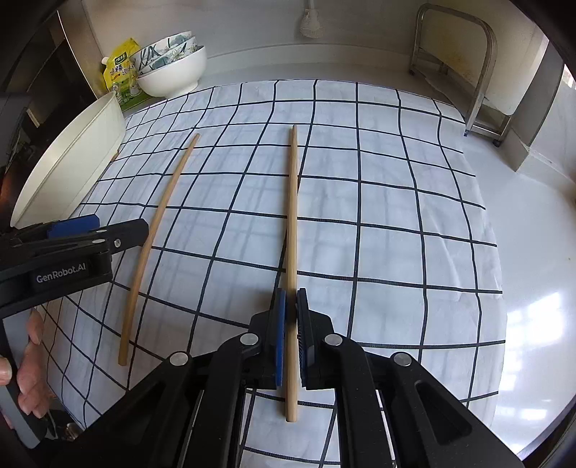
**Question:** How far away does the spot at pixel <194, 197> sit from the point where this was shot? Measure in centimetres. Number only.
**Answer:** 17.2

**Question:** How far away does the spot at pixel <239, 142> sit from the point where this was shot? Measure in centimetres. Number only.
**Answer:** 19.9

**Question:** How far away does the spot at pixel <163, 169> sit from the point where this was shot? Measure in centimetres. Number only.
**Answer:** 19.6

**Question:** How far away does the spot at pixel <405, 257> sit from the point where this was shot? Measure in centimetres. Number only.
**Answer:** 13.0

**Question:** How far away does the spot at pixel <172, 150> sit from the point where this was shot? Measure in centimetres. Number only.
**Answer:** 21.0

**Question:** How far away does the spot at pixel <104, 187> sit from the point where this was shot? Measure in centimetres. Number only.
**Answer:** 20.5

